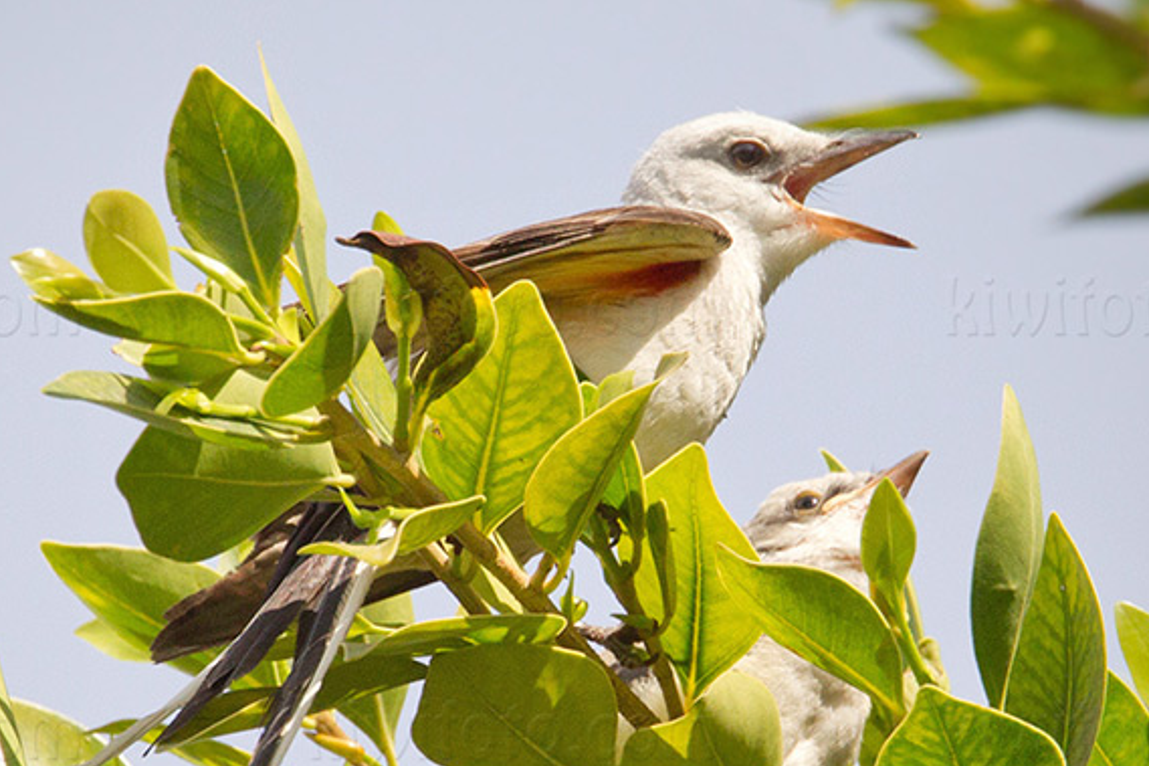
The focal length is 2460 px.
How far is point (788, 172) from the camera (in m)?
0.51
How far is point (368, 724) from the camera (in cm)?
36.4
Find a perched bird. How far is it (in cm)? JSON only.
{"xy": [639, 296], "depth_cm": 42.8}
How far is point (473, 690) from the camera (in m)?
0.29
